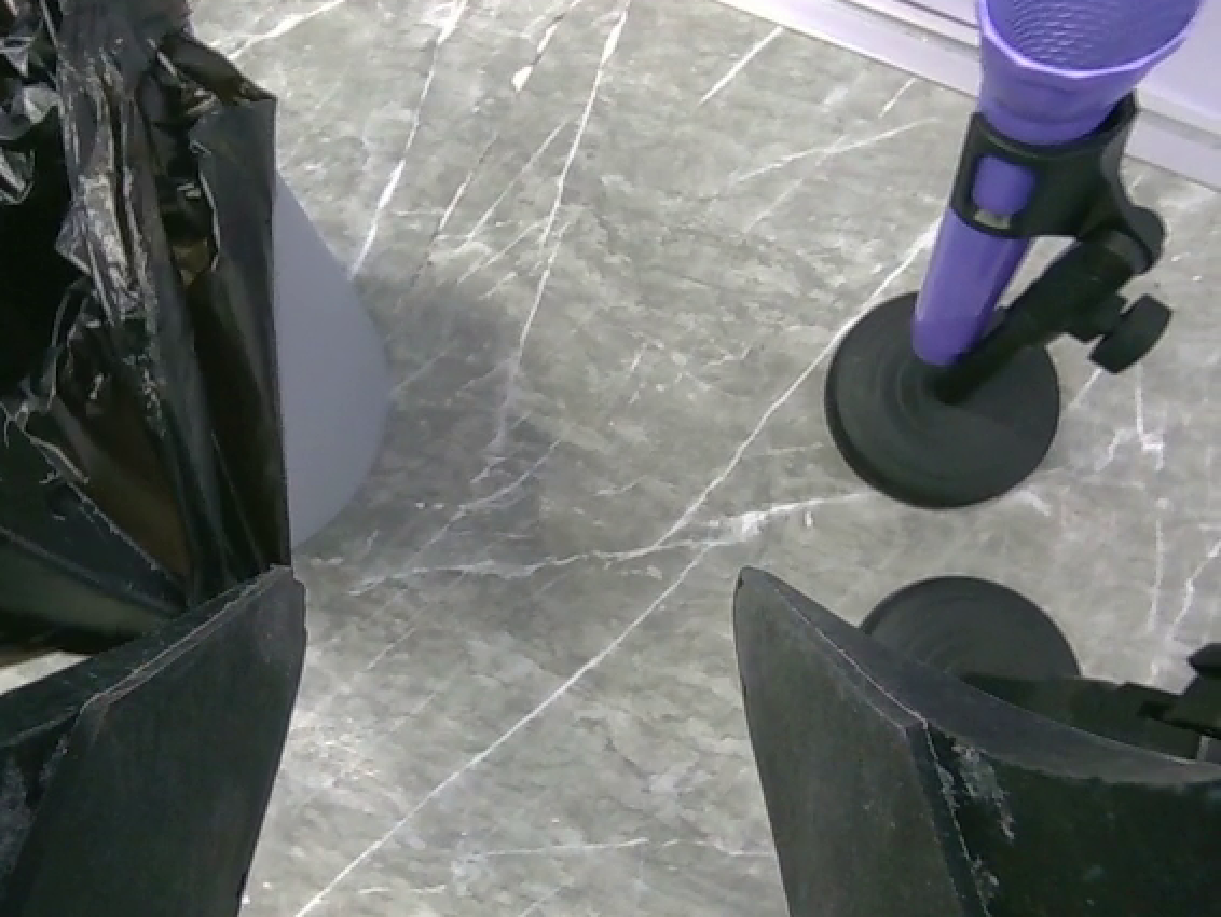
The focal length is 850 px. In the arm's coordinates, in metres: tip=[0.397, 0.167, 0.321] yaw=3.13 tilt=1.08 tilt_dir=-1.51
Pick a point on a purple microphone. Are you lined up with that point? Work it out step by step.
Purple microphone: pixel (1075, 37)
Where the gripper would land if it went straight down: (615, 633)
Offset right in the image ≈ 0.127 m
Offset up in the image ≈ 0.133 m
Image right, in the arm's axes = (cos(yaw), sin(yaw)) = (cos(3.13), sin(3.13)) = (-1.000, 0.012)
Image up, in the arm's axes = (-sin(yaw), cos(yaw)) = (-0.012, -1.000)
Move = offset right · image right + offset up · image up = 0.127 · (-1.000, 0.012) + 0.133 · (-0.012, -1.000) = (-0.129, -0.131) m
Goal = tip + move = (0.397, 0.167) + (-0.129, -0.131) = (0.268, 0.036) m
Distance to move = √((-0.129)² + (-0.131)²) = 0.184 m
Lined up (within 0.02 m)? 0.184 ≥ 0.02, so no
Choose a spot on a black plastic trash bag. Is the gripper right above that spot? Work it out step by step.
Black plastic trash bag: pixel (63, 162)
Where the gripper would land if it went straight down: (615, 633)
Offset right in the image ≈ -0.112 m
Offset up in the image ≈ 0.101 m
Image right, in the arm's axes = (cos(yaw), sin(yaw)) = (cos(3.13), sin(3.13)) = (-1.000, 0.012)
Image up, in the arm's axes = (-sin(yaw), cos(yaw)) = (-0.012, -1.000)
Move = offset right · image right + offset up · image up = -0.112 · (-1.000, 0.012) + 0.101 · (-0.012, -1.000) = (0.111, -0.102) m
Goal = tip + move = (0.397, 0.167) + (0.111, -0.102) = (0.508, 0.065) m
Distance to move = √(0.111² + (-0.102)²) = 0.151 m
Lined up (within 0.02 m)? 0.151 ≥ 0.02, so no
